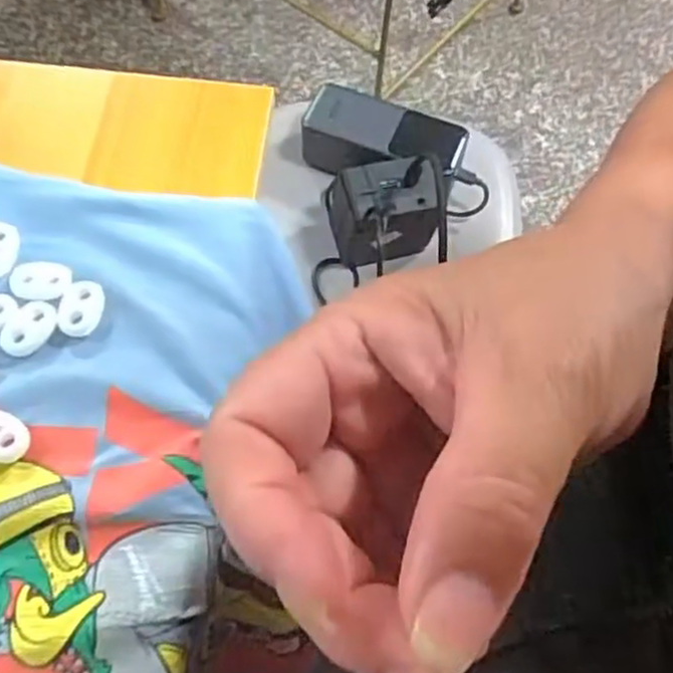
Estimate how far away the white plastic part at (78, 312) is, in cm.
27.1
